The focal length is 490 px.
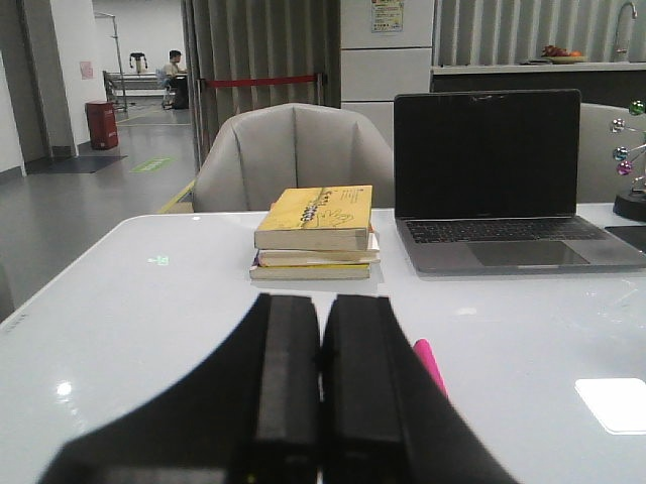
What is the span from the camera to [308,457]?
0.072 metres

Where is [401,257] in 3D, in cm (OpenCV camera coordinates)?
(10.9, 5.4, 69.7)

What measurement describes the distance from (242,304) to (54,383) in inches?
8.04

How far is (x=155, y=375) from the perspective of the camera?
449 millimetres

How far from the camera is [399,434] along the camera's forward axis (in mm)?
73

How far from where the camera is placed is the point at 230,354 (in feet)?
0.305

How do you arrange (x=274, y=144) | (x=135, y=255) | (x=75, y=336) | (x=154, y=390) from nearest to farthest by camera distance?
(x=154, y=390), (x=75, y=336), (x=135, y=255), (x=274, y=144)

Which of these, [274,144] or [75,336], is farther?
[274,144]

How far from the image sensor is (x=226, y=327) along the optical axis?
52.9 centimetres

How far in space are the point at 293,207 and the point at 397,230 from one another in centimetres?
18.4

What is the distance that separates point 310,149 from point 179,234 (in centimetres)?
47.0

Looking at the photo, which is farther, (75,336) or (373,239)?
(373,239)

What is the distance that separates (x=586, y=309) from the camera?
0.546m

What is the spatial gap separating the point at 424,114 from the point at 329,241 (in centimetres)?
31.0

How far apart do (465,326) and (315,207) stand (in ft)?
0.930

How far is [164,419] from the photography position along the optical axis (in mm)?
72

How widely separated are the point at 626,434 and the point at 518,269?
0.287 metres

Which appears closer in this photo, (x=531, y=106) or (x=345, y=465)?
(x=345, y=465)

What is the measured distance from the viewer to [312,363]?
9.3 cm

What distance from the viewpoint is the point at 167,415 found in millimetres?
73

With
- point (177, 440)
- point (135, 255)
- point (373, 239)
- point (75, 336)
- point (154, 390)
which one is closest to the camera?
point (177, 440)

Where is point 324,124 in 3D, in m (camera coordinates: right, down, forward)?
(0.001, -0.228, 1.188)

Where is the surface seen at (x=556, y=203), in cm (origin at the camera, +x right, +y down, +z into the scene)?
(38.8, -2.7, 83.0)
